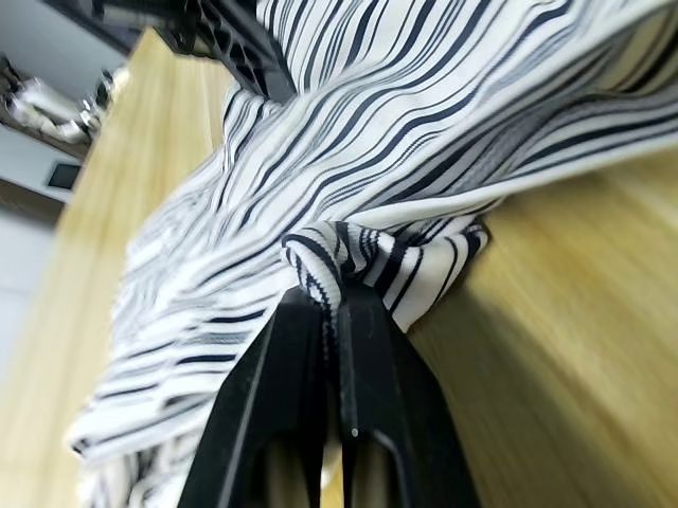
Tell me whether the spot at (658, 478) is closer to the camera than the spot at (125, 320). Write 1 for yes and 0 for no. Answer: 1
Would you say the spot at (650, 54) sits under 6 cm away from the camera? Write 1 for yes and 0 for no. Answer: 0
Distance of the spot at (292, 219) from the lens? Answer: The depth is 13.3 cm.
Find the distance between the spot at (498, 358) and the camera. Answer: It's roughly 9.4 cm from the lens.
